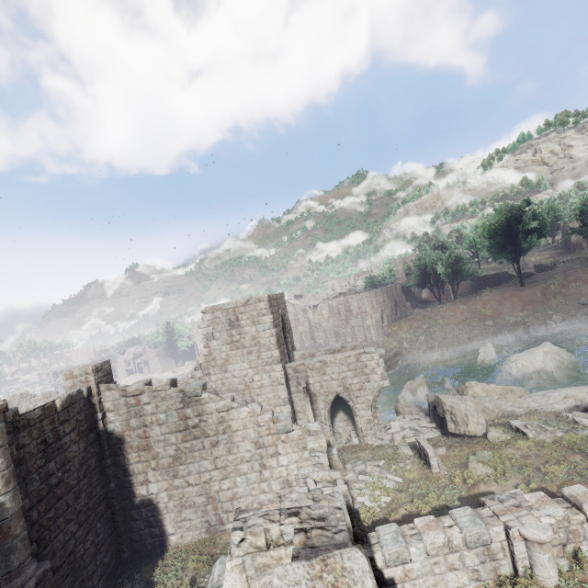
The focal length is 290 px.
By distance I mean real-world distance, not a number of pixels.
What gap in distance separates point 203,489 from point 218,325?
27.4ft

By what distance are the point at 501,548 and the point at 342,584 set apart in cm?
935

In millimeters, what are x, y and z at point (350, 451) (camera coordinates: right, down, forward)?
(3180, 8868, 16547)

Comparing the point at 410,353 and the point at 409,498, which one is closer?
the point at 409,498

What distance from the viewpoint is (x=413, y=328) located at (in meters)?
44.3

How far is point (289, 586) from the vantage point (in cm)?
220

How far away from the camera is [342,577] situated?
218cm

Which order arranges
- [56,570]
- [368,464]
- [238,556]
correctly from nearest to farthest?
[238,556], [56,570], [368,464]

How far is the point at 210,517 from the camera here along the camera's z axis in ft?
41.7

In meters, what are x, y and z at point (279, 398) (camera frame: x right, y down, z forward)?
(-0.84, 6.16, 17.36)

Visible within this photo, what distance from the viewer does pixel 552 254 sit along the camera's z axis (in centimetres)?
6794

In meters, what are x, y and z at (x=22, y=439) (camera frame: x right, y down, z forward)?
(-8.66, 4.64, 9.38)

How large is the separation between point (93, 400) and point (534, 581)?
52.0ft

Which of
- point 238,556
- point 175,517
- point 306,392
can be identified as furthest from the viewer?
point 306,392

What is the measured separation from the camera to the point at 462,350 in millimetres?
35500

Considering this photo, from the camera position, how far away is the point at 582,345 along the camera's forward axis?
29391 mm

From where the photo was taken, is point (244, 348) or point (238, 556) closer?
point (238, 556)

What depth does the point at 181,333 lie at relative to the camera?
79562mm

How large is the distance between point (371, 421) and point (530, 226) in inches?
1437

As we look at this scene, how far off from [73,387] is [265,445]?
28.3 feet

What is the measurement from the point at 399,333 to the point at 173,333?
60.0 meters

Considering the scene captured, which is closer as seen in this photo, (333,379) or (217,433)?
(217,433)

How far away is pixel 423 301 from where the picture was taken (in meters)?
64.5
